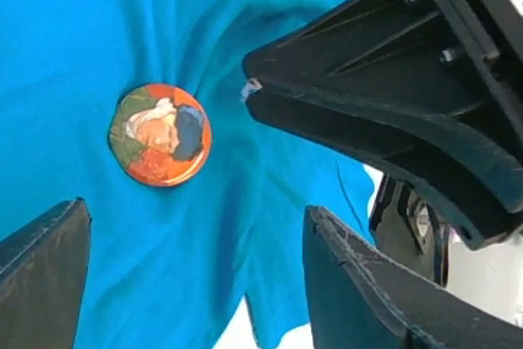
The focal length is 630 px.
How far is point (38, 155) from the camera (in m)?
0.227
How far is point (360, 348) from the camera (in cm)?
8.8
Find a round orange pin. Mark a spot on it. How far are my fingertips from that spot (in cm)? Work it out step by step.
Where the fingertips would meet: pixel (194, 215), depth ~ 14.9 cm
Round orange pin: pixel (162, 123), depth ~ 26.3 cm
Ahead = object depth - fingertip depth = 26.3 - 14.9 = 11.4 cm
Right of the fingertips ~ -1.7 cm
Down from the fingertips ~ -2.6 cm
Distance = sqrt(ahead**2 + right**2 + down**2) = sqrt(11.4**2 + (-1.7)**2 + (-2.6)**2) = 11.8 cm
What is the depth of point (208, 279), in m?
0.308
